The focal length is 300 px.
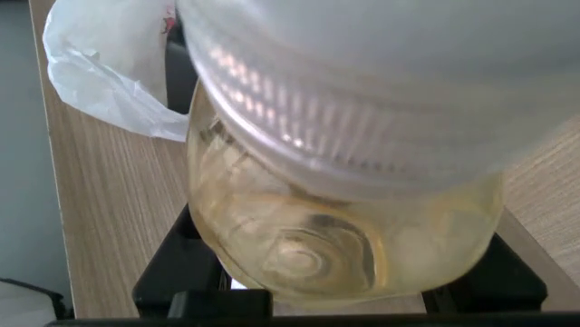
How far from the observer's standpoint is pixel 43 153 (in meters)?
0.98

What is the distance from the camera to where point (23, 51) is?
1179 mm

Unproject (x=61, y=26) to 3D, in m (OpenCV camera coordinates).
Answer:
(-0.206, -0.123, 0.267)

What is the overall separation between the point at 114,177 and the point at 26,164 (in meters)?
0.95

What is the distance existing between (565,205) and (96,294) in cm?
46.1

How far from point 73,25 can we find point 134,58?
0.242 ft

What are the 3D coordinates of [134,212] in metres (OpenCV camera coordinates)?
(-0.135, 0.043, 0.260)

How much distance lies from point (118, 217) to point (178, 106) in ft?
0.43

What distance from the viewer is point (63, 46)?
0.837 feet

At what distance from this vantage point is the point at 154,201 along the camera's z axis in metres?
0.27

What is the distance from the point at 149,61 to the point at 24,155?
0.91 metres

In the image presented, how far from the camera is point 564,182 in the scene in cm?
32.1

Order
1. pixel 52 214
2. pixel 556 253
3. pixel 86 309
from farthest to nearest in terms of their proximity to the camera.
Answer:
1. pixel 52 214
2. pixel 556 253
3. pixel 86 309

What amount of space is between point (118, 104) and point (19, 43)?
1.36 m

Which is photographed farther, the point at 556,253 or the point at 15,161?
the point at 15,161

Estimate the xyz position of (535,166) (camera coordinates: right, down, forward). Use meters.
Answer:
(0.285, 0.004, 0.339)

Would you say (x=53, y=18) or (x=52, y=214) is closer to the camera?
(x=53, y=18)

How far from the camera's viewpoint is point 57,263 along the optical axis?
2.666 feet

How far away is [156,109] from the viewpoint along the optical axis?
277 mm

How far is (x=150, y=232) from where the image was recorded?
25.4cm

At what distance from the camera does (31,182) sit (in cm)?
91.5

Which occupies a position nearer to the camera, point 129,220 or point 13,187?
point 129,220

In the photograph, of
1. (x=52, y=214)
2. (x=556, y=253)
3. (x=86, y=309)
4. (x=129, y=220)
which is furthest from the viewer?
(x=52, y=214)
